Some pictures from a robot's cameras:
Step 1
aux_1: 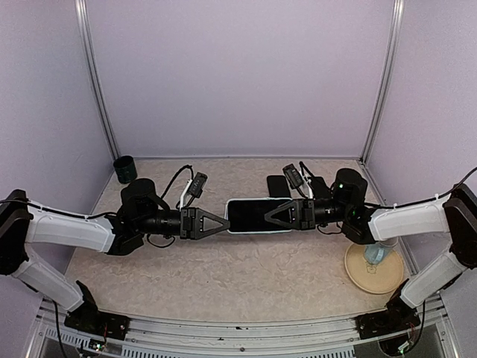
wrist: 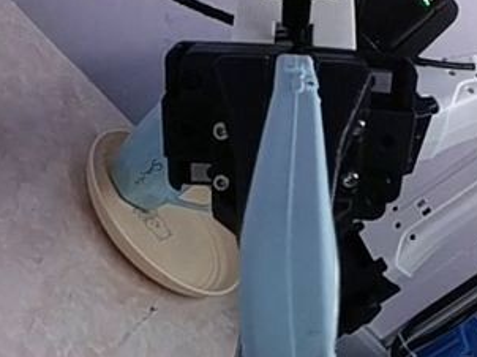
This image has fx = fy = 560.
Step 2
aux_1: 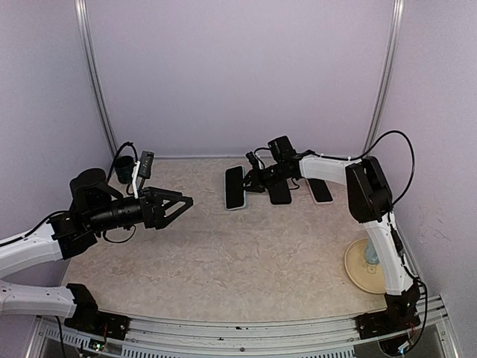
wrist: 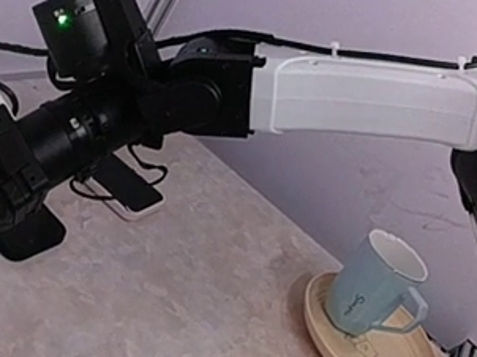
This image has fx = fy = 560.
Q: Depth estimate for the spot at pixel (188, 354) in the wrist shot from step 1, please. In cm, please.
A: Approx. 46.0cm.
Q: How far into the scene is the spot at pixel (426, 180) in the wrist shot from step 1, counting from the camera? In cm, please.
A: Approx. 50.3cm.
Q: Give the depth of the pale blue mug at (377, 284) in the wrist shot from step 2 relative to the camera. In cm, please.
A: Approx. 58.5cm.
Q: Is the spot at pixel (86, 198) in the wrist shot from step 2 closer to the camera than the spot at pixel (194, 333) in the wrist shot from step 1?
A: No.
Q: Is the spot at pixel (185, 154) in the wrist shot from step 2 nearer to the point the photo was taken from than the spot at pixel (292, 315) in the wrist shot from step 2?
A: No.
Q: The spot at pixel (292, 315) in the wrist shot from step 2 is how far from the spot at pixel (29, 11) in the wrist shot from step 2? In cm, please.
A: Approx. 52.9cm.
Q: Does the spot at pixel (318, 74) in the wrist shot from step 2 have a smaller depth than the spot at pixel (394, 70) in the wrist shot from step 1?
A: No.
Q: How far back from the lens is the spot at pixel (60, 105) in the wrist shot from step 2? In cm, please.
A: Approx. 38.1cm.
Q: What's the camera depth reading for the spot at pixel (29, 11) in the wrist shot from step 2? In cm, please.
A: Approx. 71.2cm.
